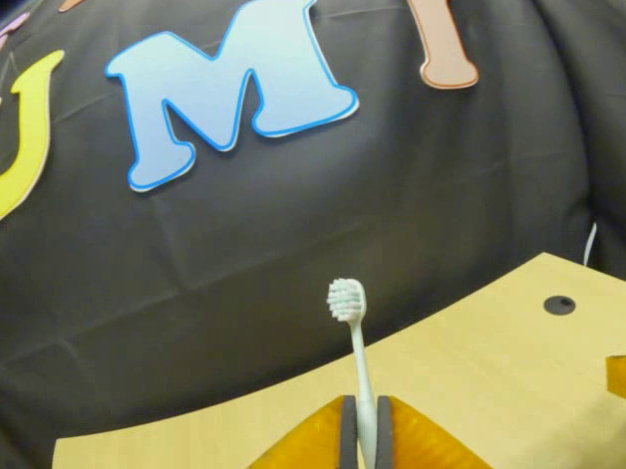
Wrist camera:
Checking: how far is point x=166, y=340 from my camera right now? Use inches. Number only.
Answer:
19.2
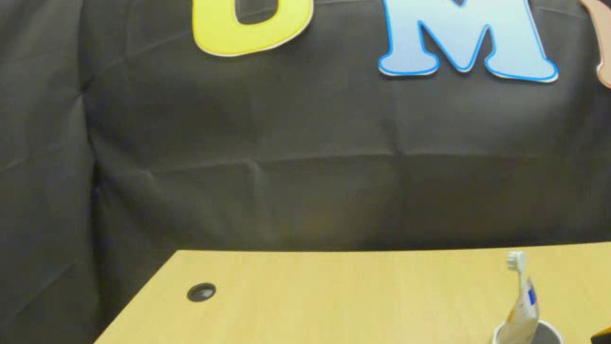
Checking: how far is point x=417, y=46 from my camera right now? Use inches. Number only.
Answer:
22.7
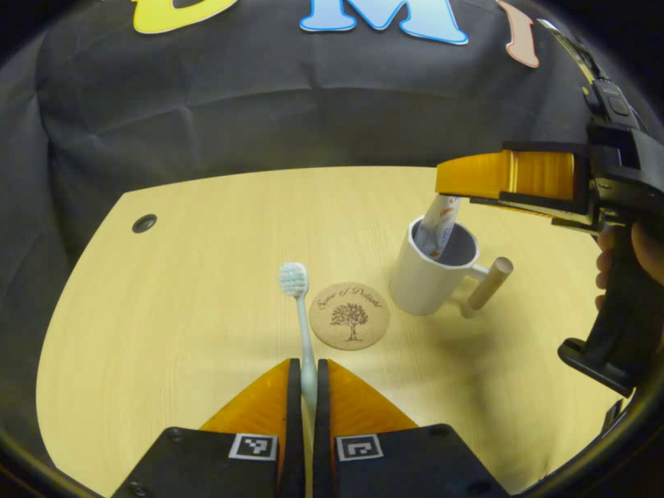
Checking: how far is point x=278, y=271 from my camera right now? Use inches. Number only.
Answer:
12.9
